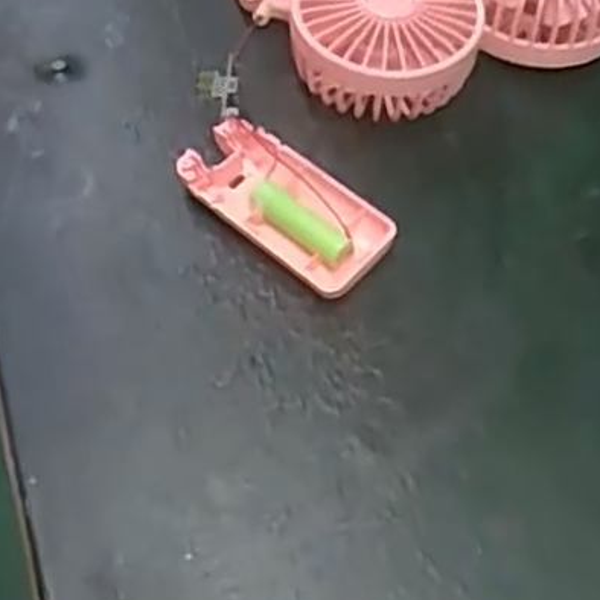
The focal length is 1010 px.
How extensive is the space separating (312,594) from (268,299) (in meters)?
0.119

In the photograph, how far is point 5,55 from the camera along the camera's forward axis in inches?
19.17

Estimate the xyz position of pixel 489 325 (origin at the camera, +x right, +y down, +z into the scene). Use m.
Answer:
(0.078, 0.010, 0.420)

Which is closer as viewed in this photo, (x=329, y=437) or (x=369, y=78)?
(x=329, y=437)

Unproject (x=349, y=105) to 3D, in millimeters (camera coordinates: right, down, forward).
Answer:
(24, -93, 478)

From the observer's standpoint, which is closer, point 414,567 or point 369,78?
point 414,567

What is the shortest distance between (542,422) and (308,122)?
0.178 meters

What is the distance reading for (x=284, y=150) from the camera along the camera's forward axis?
0.445m

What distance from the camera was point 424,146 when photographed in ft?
1.546

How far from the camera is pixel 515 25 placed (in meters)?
0.480

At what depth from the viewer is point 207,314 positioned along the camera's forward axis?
1.364 ft

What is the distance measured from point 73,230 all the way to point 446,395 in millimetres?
173

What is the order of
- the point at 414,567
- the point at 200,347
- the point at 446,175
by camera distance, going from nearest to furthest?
the point at 414,567 → the point at 200,347 → the point at 446,175

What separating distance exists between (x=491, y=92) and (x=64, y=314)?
0.762 ft

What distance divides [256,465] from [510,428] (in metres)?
0.098

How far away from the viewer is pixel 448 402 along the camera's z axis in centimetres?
40.1

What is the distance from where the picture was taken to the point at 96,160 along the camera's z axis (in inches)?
17.96

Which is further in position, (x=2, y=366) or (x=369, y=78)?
(x=369, y=78)

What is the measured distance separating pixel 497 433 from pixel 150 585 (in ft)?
0.460

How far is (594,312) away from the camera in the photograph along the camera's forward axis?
1.395 feet

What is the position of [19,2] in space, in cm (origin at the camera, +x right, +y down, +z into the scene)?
(-14.5, -15.4, 50.9)

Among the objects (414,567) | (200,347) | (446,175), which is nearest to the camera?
(414,567)

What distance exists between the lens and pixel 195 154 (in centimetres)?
44.5
